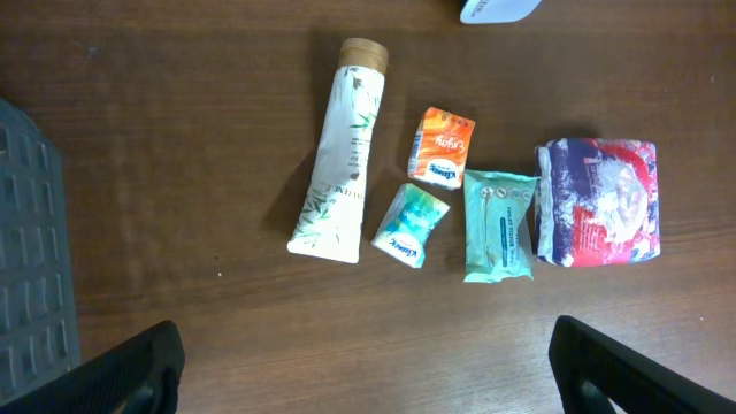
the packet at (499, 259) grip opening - 6.3 centimeters.
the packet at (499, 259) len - 11.6 centimeters.
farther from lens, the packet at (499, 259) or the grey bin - The packet.
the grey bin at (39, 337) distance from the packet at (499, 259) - 38.8 centimeters.
